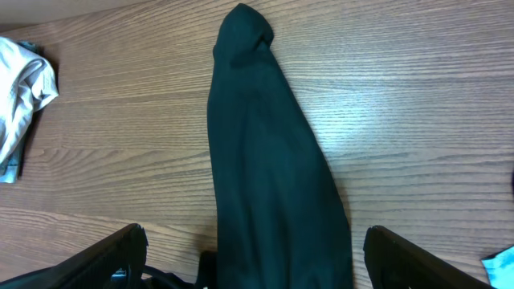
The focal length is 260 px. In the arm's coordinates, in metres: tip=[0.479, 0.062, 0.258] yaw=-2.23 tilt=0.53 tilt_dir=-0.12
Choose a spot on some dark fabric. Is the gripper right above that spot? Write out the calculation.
Dark fabric: pixel (284, 247)
Where the gripper would land: (312, 174)
Gap right in the image ≈ -0.036 m
Gap up in the image ≈ -0.099 m
Image right, in the arm's axes = (cos(yaw), sin(yaw)) = (cos(-2.23), sin(-2.23)) = (-0.612, -0.790)
Image up, in the arm's axes = (-sin(yaw), cos(yaw)) = (0.790, -0.612)
Move = gap right × image right + gap up × image up = -0.036 × (-0.612, -0.790) + (-0.099) × (0.790, -0.612) = (-0.056, 0.089) m
Target = tip + move = (0.479, 0.062) + (-0.056, 0.089) = (0.423, 0.151) m
Length of the move = √((-0.056)² + 0.089²) = 0.105 m
Lined up (within 0.02 m)? 0.105 ≥ 0.02, so no
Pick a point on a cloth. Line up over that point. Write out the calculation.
Cloth: pixel (499, 263)
Where the gripper would land: (312, 174)
Gap right in the image ≈ 0.199 m
Gap up in the image ≈ -0.089 m
Image right, in the arm's axes = (cos(yaw), sin(yaw)) = (cos(-2.23), sin(-2.23)) = (-0.612, -0.790)
Image up, in the arm's axes = (-sin(yaw), cos(yaw)) = (0.790, -0.612)
Move = gap right × image right + gap up × image up = 0.199 × (-0.612, -0.790) + (-0.089) × (0.790, -0.612) = (-0.192, -0.103) m
Target = tip + move = (0.479, 0.062) + (-0.192, -0.103) = (0.287, -0.041) m
Length of the move = √((-0.192)² + (-0.103)²) = 0.218 m
Already lined up (within 0.02 m)? 0.218 ≥ 0.02, so no
